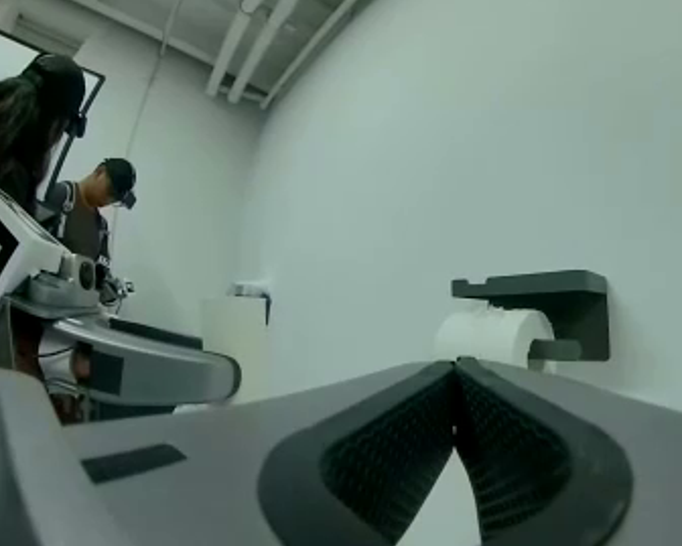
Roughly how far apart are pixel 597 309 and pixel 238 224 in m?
2.112

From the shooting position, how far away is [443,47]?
608 mm

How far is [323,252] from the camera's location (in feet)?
3.003

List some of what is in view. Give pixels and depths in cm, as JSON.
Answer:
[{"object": "holder", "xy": [540, 291], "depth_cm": 26.1}]

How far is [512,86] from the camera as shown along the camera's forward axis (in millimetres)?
416

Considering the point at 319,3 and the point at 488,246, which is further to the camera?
the point at 319,3

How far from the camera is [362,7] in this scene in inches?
49.21

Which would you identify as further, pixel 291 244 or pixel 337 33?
pixel 337 33

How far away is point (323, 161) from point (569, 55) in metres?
0.867

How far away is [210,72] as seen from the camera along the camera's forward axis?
7.366 ft

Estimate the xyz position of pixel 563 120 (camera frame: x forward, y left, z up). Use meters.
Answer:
(0.328, -0.316, 0.219)

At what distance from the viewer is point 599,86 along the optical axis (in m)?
0.274

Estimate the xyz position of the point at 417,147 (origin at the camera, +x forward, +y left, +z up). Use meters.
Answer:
(0.623, -0.157, 0.275)

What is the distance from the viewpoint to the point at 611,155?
0.265 meters

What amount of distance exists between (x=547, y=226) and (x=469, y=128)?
0.864ft

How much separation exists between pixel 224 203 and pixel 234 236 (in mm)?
239

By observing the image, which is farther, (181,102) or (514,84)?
(181,102)

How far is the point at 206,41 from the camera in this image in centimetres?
202.3
